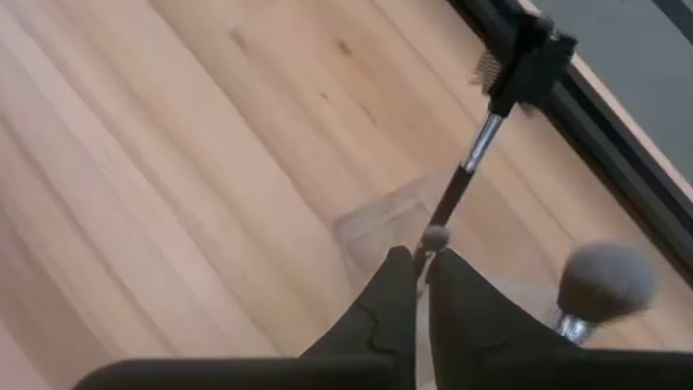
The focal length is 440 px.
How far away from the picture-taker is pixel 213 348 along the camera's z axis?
21.2 cm

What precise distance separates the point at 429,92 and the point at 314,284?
0.12 meters

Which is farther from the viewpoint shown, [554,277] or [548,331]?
[554,277]

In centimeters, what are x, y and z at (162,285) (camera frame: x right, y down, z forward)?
(-8.8, 4.3, 21.5)

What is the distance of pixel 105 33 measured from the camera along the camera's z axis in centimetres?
23.0

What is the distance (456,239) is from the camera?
22.4cm

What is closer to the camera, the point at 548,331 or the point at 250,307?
the point at 548,331

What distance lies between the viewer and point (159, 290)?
0.705ft

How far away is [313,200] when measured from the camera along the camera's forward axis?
0.22 meters

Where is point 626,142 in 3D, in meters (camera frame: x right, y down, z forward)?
(0.147, -0.028, 0.219)

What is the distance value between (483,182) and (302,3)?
13.7cm

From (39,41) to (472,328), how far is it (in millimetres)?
257

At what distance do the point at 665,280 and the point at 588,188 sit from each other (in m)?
0.07

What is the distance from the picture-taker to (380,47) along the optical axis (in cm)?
23.5

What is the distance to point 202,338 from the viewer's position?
213 mm

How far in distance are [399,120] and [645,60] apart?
103.2cm

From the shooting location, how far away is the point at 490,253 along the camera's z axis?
223 millimetres

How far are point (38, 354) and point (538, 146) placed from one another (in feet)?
0.88

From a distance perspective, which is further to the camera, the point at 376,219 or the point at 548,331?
the point at 376,219

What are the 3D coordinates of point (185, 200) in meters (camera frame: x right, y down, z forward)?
(-0.079, 0.003, 0.221)

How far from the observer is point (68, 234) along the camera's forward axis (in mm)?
217
